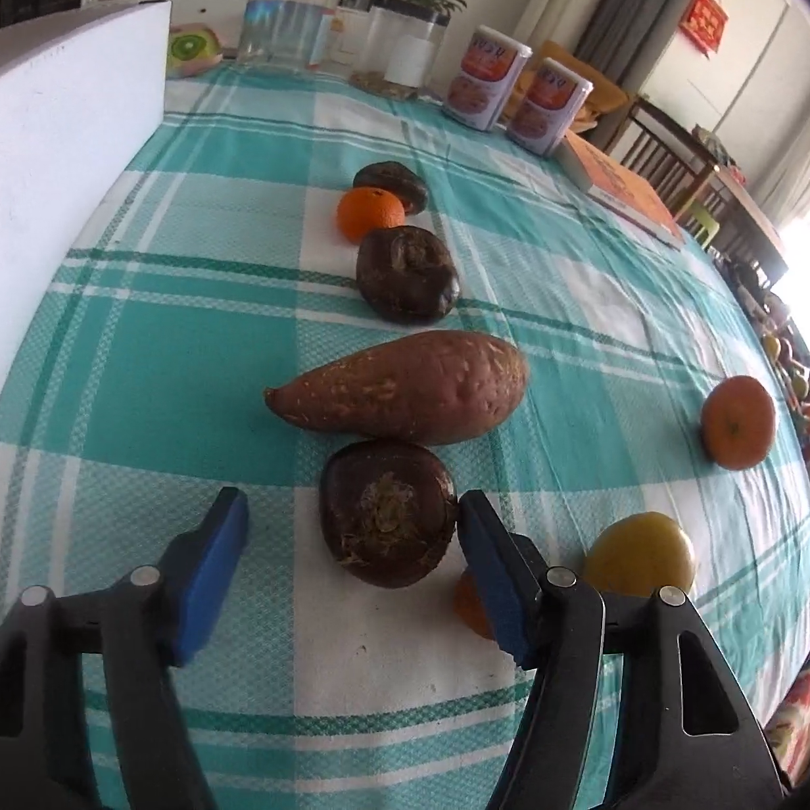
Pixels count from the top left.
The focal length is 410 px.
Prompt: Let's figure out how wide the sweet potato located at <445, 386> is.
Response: Approximately 1.3 inches

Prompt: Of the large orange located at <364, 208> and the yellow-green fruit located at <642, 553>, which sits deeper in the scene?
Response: The large orange

